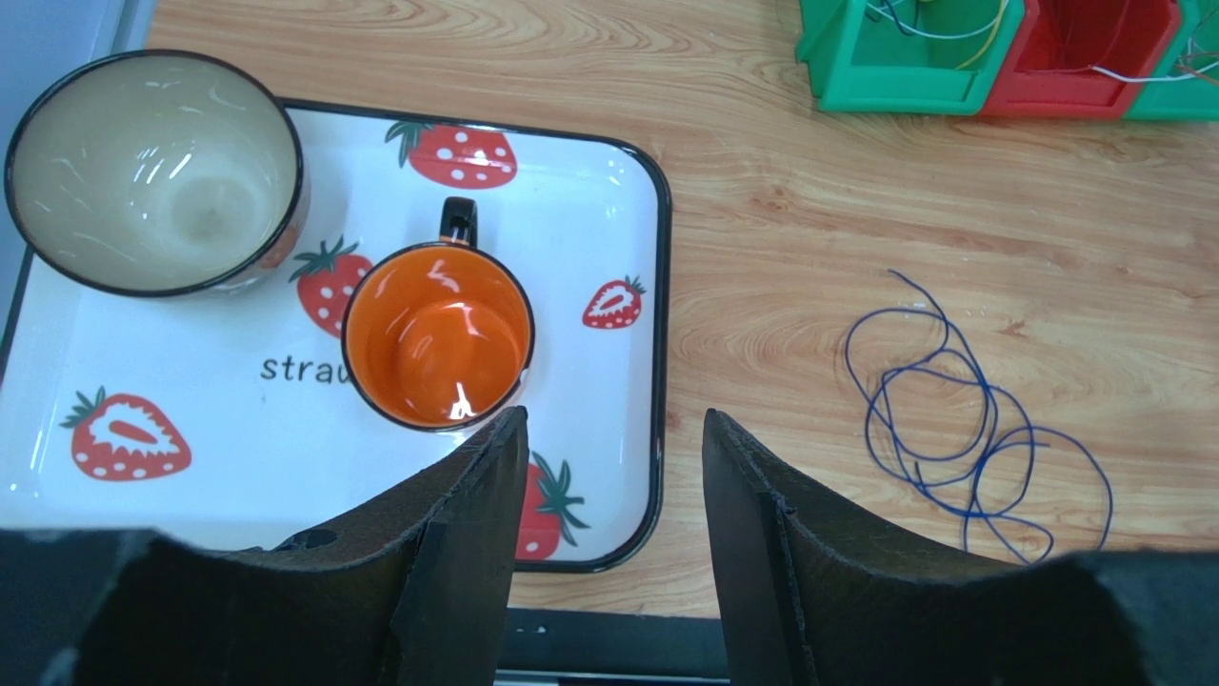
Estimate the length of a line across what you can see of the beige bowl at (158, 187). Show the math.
Physical size ≈ 12.4 cm
Edges: (156, 50), (156, 295)
Size in the image = 295 − 50 = 245 px
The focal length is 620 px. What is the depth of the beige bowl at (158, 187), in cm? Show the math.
Depth = focal length × physical size ÷ size in the image = 620 × 12.4 ÷ 245 = 31.4 cm
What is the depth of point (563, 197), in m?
0.398
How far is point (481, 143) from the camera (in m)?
0.392
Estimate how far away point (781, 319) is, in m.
0.410
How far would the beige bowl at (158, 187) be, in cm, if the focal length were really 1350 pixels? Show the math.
Depth = focal length × physical size ÷ size in the image = 1350 × 12.4 ÷ 245 = 68.3 cm
